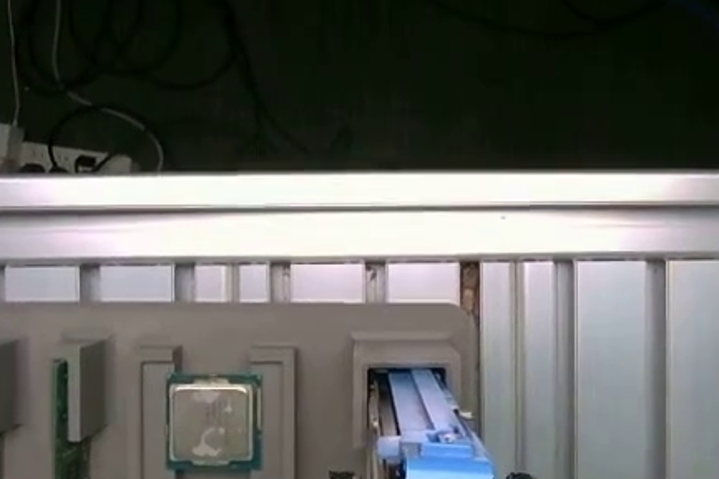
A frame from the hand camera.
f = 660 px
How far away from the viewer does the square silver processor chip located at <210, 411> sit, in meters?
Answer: 0.253
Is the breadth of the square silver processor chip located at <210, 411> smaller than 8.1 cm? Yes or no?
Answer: Yes
